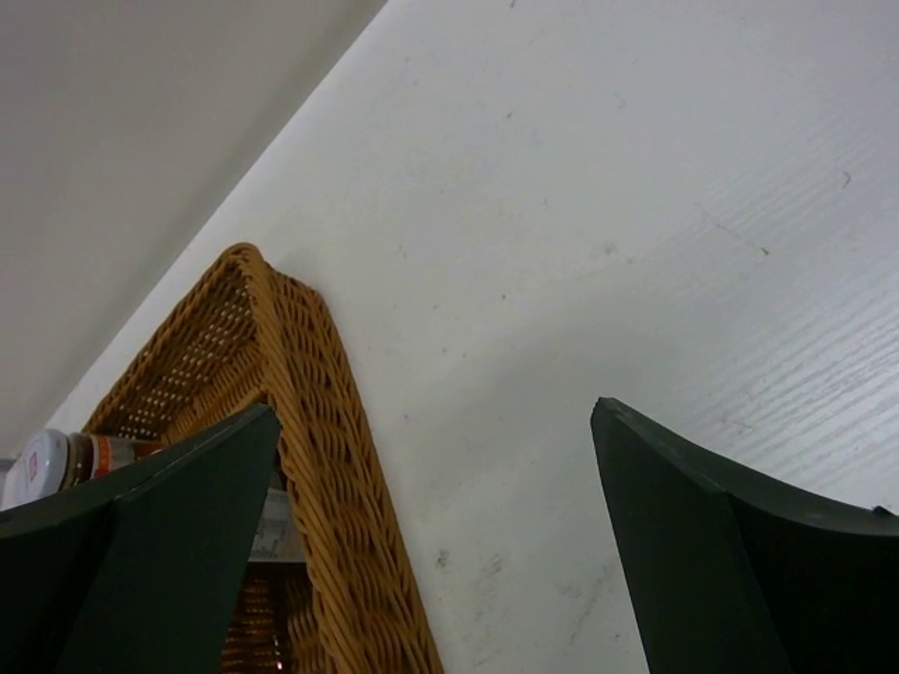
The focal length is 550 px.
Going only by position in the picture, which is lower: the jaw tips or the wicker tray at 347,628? the wicker tray at 347,628
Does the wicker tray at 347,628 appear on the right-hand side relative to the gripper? no
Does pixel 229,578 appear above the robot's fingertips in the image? no
